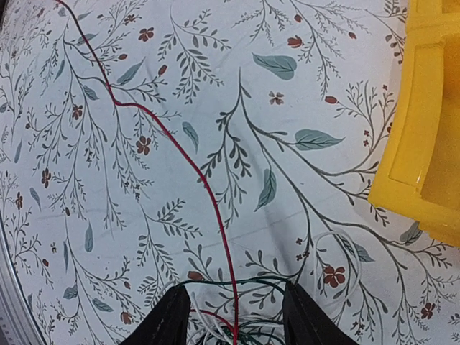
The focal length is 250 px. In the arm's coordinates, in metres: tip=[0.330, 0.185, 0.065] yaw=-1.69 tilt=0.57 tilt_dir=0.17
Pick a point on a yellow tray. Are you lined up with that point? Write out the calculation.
Yellow tray: at (415, 185)
Spot straight below the gripper: (250, 260)
Offset right in the picture ≈ 0.090 m
Offset up in the picture ≈ 0.043 m
Picture right, in the arm's axes = (cos(yaw), sin(yaw)) = (cos(-1.69), sin(-1.69)) = (-0.119, -0.993)
Picture up, in the arm's axes = (-sin(yaw), cos(yaw)) = (0.993, -0.119)
Move = offset right * picture right + offset up * picture up = 0.090 * (-0.119, -0.993) + 0.043 * (0.993, -0.119) = (0.032, -0.094) m
New position = tip + move = (0.330, 0.185) + (0.032, -0.094) = (0.362, 0.091) m
Length of the move = sqrt(0.032^2 + (-0.094)^2) = 0.099 m
Lined up (within 0.02 m)? 0.099 >= 0.02, so no
